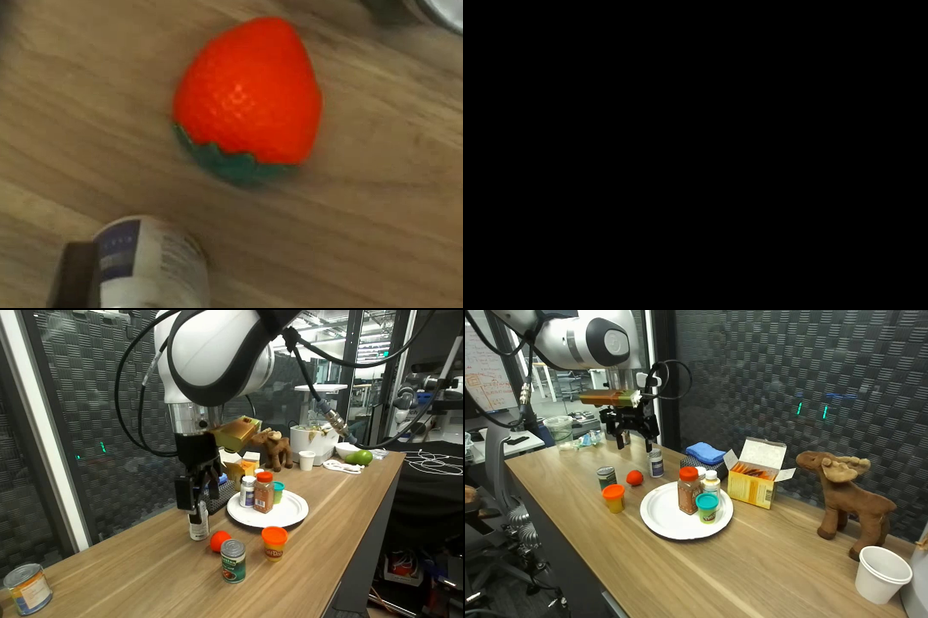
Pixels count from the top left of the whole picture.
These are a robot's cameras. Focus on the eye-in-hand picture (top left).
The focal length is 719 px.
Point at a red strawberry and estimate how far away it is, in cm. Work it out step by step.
Pixel: (250, 90)
Opposite edges: (221, 34), (270, 179)
Span in the image = sqrt((270 - 221)^2 + (179 - 34)^2) = 153 px
Real span ≈ 4.7 cm
Distance = focal length * real span / span in the image = 719 * 4.7 / 153 = 22.1 cm
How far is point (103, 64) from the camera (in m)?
0.25
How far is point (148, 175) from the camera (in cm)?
25.6
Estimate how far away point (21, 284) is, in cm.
27.0
